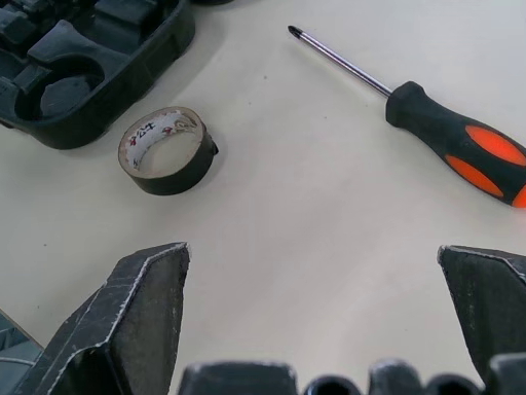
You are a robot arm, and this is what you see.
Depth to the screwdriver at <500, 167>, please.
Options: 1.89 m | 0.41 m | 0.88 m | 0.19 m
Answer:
0.19 m
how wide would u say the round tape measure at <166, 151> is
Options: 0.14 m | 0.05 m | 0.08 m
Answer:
0.05 m
